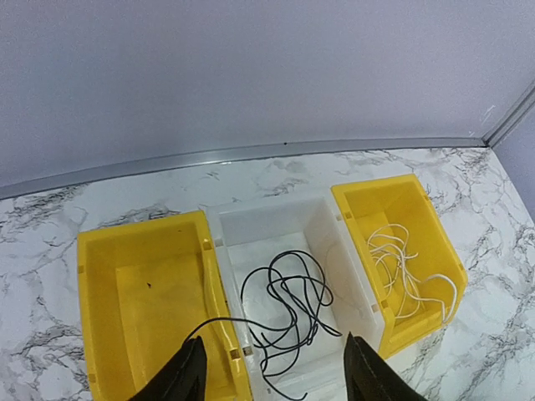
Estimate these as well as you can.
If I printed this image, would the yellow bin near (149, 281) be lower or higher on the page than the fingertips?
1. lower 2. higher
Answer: 2. higher
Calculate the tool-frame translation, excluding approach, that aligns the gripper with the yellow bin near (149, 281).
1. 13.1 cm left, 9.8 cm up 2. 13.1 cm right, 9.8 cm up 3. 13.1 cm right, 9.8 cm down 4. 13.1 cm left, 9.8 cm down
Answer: 4. 13.1 cm left, 9.8 cm down
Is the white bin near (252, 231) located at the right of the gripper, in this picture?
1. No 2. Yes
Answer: 1. No
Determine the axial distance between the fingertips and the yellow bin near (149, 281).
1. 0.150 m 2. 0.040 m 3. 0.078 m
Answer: 1. 0.150 m
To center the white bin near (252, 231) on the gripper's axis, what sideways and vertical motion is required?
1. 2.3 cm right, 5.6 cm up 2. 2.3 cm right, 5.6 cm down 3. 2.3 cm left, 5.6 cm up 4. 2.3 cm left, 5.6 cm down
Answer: 4. 2.3 cm left, 5.6 cm down
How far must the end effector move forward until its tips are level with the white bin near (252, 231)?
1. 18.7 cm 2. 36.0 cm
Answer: 1. 18.7 cm
